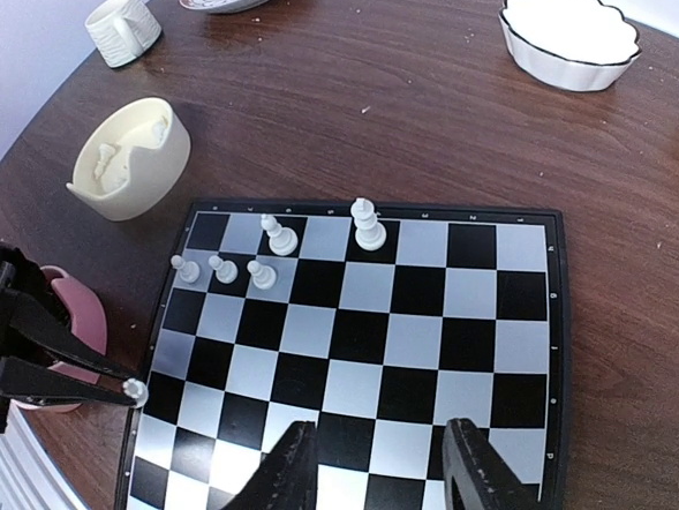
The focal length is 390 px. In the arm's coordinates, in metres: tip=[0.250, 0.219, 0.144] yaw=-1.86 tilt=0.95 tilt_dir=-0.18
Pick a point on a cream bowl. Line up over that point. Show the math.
Cream bowl: pixel (572, 42)
Spot straight below the gripper: (413, 437)
Gap right in the image ~ 0.188 m
Gap up in the image ~ 0.333 m
Image right, in the arm's axes = (cos(yaw), sin(yaw)) = (cos(-1.86), sin(-1.86)) = (-0.285, -0.958)
Image up, in the arm's axes = (-sin(yaw), cos(yaw)) = (0.958, -0.285)
Move = gap right * image right + gap up * image up = 0.188 * (-0.285, -0.958) + 0.333 * (0.958, -0.285) = (0.265, -0.275) m
Target = tip + move = (0.250, 0.219) + (0.265, -0.275) = (0.515, -0.056) m
Length of the move = sqrt(0.265**2 + (-0.275)**2) = 0.382 m
Lined up already (within 0.02 m)? 0.382 >= 0.02, so no
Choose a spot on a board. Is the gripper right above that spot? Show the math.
Board: pixel (434, 328)
Spot straight below the gripper: (413, 437)
Gap right in the image ~ 0.014 m
Gap up in the image ~ 0.063 m
Image right, in the arm's axes = (cos(yaw), sin(yaw)) = (cos(-1.86), sin(-1.86)) = (-0.285, -0.958)
Image up, in the arm's axes = (-sin(yaw), cos(yaw)) = (0.958, -0.285)
Move = gap right * image right + gap up * image up = 0.014 * (-0.285, -0.958) + 0.063 * (0.958, -0.285) = (0.056, -0.031) m
Target = tip + move = (0.250, 0.219) + (0.056, -0.031) = (0.306, 0.188) m
Length of the move = sqrt(0.056**2 + (-0.031)**2) = 0.064 m
Lined up (within 0.02 m)? 0.064 >= 0.02, so no
